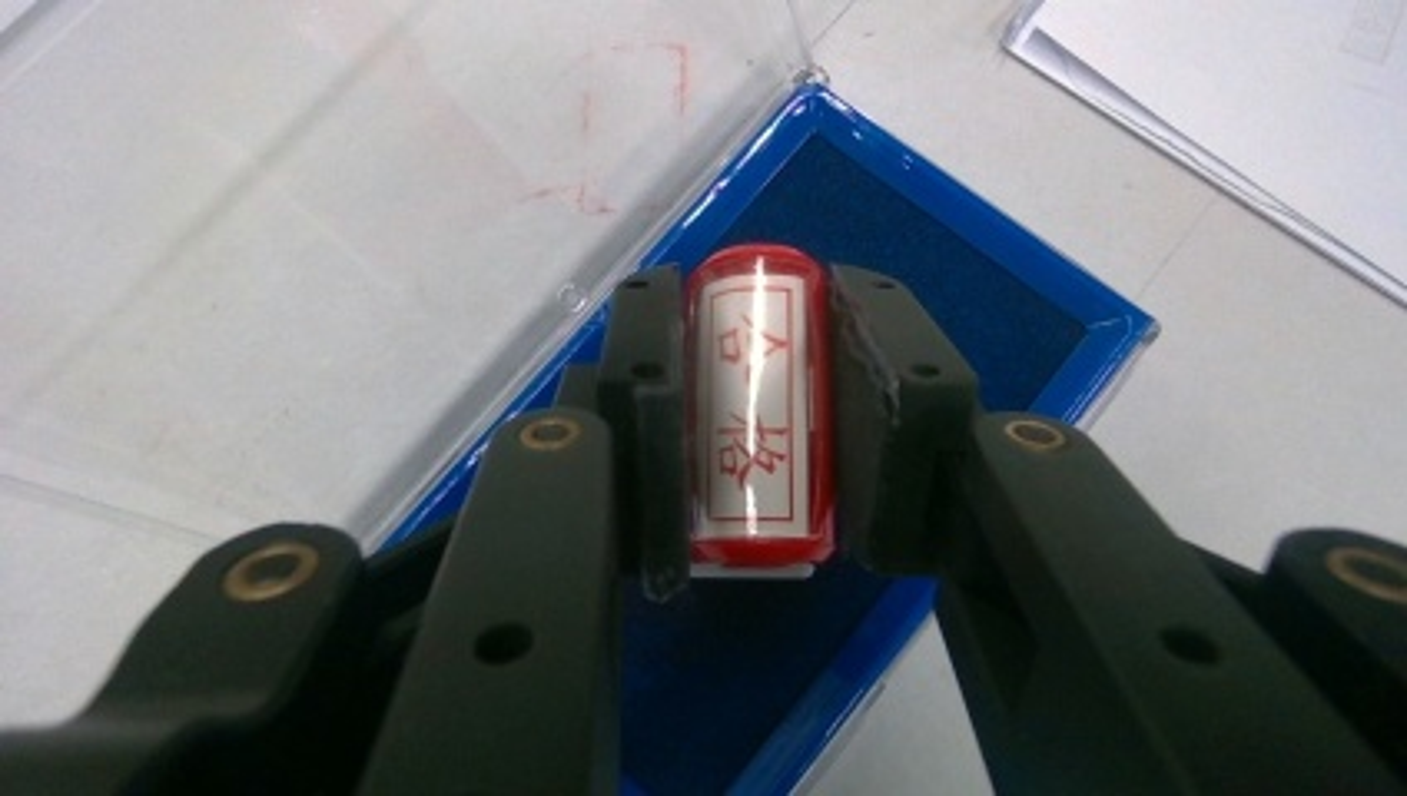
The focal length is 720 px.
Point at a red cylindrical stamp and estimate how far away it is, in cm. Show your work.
Location: (758, 339)
Edge pixels: (756, 246), (764, 564)
Size in pixels = √((764 − 756)² + (564 − 246)²) = 318 px
True size ≈ 4.7 cm
Distance = focal length × true size / size in pixels = 720 × 4.7 / 318 = 10.6 cm
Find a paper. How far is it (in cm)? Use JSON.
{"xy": [1259, 84], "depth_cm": 15.6}
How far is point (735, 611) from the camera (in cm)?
12.8
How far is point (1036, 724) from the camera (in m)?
0.06
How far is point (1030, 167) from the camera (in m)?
0.16
